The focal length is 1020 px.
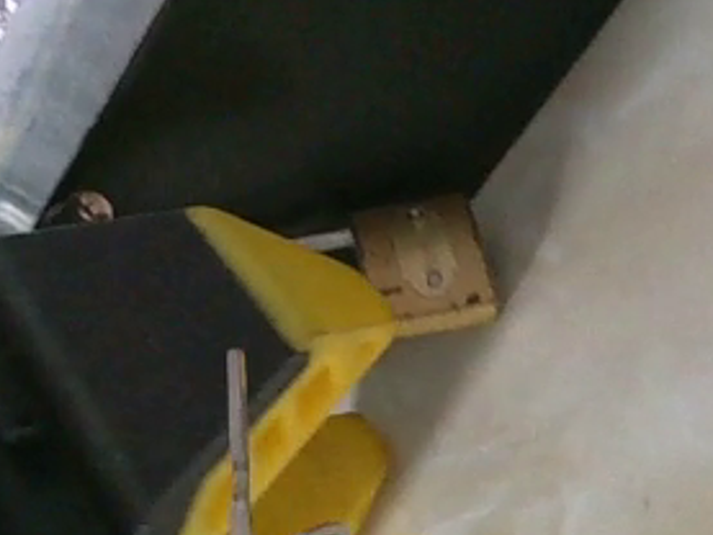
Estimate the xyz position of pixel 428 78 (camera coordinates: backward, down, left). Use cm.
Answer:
(-20.7, -3.8, -1.4)

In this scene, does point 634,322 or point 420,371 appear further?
point 420,371

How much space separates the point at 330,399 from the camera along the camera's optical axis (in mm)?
170

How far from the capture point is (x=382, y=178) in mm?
219

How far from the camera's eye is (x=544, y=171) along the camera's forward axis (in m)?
0.22

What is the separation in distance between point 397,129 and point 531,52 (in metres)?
0.03

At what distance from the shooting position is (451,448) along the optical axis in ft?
0.69

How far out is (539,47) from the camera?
0.21 meters

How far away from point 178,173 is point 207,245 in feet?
0.14

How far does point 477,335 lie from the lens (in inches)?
8.51

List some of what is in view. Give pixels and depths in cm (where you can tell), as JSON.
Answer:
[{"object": "thin silvery key", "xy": [238, 461]}, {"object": "tiny brass padlock", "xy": [431, 266], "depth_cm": 21.3}]

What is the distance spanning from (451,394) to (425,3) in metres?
0.08

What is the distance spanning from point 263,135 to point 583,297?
6.9 cm

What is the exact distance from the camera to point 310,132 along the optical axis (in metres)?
0.21

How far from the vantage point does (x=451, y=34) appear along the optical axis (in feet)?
0.67

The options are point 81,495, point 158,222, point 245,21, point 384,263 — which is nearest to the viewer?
point 81,495

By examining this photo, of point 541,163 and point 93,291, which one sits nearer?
point 93,291

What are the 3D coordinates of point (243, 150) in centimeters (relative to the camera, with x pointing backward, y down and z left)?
(-20.4, -2.4, 2.3)
